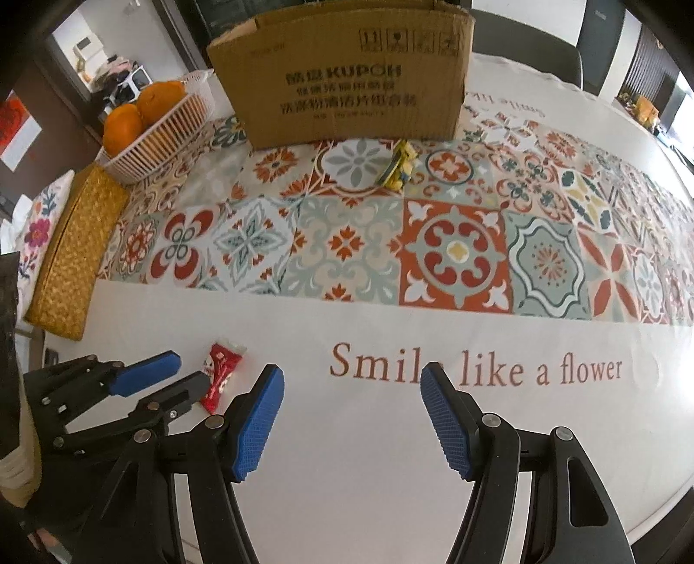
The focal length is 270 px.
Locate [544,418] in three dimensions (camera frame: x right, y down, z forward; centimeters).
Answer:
(15.1, 9.4, 15.3)

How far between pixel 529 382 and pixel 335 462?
0.157 metres

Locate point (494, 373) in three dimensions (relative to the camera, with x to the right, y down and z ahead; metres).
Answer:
(0.106, 0.055, 0.171)

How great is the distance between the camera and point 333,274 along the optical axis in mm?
211

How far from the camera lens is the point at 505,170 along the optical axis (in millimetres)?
228

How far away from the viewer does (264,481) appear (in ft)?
0.538

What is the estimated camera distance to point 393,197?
22.8cm

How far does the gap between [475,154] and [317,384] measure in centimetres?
27.6

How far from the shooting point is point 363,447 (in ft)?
0.548

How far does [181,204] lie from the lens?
0.268 metres

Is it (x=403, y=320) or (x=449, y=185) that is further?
(x=449, y=185)

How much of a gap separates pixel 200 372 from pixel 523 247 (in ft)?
0.879

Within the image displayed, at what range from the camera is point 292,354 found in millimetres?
194

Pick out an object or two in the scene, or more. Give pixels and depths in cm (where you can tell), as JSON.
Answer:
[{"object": "packet", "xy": [220, 373], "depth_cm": 18.0}, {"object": "patterned runner", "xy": [433, 243], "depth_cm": 20.9}, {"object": "woven yellow mat", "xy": [72, 252]}, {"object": "cardboard box", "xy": [348, 74], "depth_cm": 17.7}]

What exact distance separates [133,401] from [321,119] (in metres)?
0.356

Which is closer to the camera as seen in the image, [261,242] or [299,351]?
[299,351]

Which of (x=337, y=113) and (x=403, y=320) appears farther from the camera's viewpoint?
(x=337, y=113)

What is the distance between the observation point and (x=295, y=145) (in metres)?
0.270
